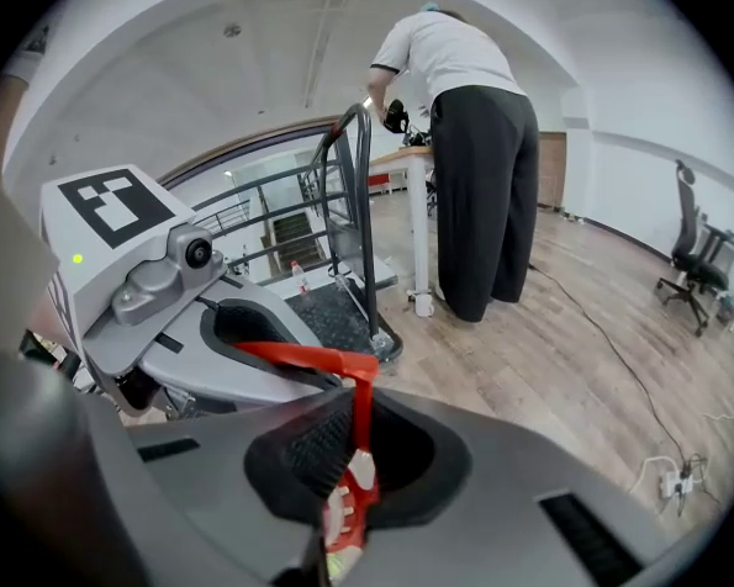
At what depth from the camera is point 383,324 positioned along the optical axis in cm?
68.7

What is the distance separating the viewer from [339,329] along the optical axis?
728 mm

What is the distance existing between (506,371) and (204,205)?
161.1cm

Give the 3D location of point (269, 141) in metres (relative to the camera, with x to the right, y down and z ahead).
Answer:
(-0.474, -0.755, 0.697)

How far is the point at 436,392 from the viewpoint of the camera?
618 millimetres

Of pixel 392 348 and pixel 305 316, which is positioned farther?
pixel 305 316

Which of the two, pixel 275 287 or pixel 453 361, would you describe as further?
pixel 275 287

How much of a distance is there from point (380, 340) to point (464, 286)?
1.422ft

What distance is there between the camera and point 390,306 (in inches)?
42.16

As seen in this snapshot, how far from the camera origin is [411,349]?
801mm

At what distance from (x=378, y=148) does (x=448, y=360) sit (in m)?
7.34

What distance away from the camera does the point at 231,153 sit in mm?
651

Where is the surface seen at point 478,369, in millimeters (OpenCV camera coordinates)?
(448, 304, 656)

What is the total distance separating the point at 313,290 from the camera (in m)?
1.03

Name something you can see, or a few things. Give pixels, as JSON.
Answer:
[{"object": "standing person", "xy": [481, 164]}]

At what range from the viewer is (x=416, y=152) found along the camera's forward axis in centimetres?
65.5

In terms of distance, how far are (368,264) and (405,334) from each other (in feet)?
1.77

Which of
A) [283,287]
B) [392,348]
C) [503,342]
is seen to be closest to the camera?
[392,348]
